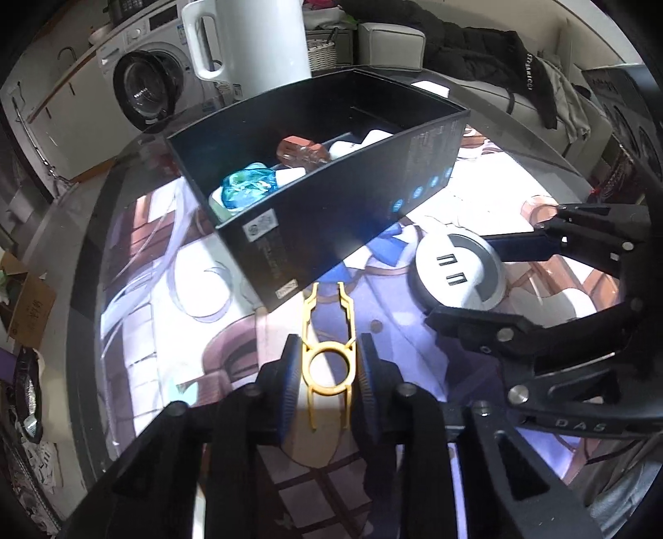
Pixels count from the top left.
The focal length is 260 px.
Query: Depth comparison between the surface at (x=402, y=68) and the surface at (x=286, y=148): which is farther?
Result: the surface at (x=402, y=68)
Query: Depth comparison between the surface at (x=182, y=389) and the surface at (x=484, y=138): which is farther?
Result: the surface at (x=484, y=138)
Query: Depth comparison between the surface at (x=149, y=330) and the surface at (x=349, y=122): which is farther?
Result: the surface at (x=349, y=122)
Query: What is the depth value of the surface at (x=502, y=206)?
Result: about 0.179 meters
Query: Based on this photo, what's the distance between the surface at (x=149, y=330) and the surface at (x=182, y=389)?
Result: about 0.050 meters
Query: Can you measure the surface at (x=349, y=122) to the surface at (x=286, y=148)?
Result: about 0.072 meters
